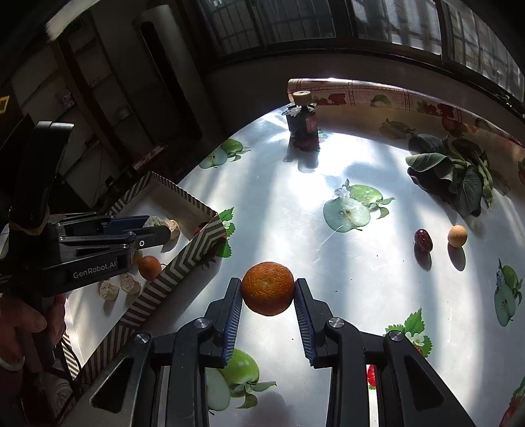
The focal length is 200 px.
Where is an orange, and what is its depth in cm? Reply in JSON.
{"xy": [266, 288], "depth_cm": 10.9}
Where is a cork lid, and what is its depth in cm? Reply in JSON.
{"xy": [303, 97], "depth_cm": 29.3}
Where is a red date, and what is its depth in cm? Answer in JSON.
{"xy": [423, 242], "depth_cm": 16.7}
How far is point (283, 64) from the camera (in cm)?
104.0
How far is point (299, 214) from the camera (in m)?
0.253
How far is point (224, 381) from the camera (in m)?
0.155
